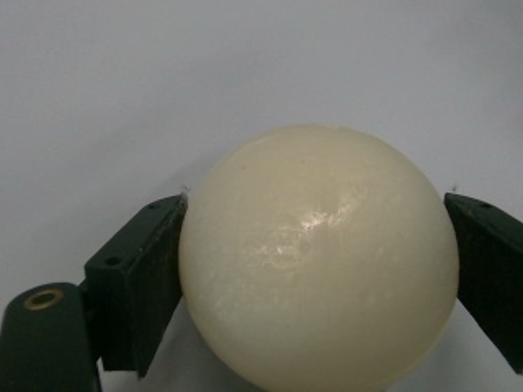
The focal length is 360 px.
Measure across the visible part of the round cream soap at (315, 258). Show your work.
Real size ≈ 6.0 cm
Opposite edges: (180, 258), (456, 258)
Size in the image = 456 - 180 = 276 px
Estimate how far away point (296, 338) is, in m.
0.064
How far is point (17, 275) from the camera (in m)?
0.102
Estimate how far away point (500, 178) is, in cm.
12.8
